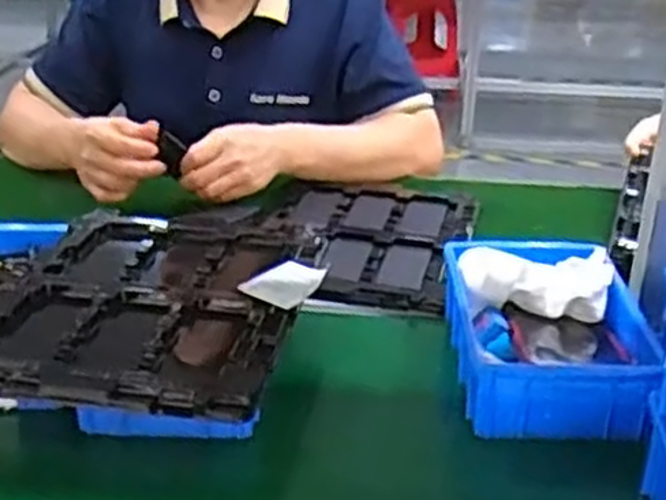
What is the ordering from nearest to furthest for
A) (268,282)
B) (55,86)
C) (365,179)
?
(268,282) < (365,179) < (55,86)

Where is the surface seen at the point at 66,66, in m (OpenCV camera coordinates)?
(-0.354, -0.244, 1.225)

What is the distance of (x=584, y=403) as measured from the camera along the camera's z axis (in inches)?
25.38

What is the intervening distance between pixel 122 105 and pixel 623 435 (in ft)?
2.70

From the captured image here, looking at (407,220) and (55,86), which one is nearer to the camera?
(407,220)

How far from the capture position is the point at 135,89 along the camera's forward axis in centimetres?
122.0

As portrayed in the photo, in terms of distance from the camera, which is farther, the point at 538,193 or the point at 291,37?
the point at 291,37

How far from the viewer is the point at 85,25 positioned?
3.991 ft

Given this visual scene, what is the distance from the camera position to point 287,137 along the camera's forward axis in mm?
1019

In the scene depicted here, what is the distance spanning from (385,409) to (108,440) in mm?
207

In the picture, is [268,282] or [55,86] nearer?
[268,282]

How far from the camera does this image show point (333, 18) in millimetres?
1163

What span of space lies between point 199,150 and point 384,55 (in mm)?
322

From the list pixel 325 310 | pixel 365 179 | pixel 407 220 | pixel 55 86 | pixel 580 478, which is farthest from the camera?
pixel 55 86

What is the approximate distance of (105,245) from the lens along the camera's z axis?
77.8cm

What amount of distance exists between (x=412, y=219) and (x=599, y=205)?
0.20 meters

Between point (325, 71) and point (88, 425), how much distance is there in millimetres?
640

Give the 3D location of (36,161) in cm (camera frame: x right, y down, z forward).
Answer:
(-38.0, -11.3, 118.1)

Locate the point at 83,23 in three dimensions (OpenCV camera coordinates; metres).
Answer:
(-0.328, -0.297, 1.216)

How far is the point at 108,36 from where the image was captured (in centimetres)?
122.0

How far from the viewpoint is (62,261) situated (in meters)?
0.75

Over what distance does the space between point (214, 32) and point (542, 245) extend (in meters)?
0.56

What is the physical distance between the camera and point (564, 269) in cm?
75.0
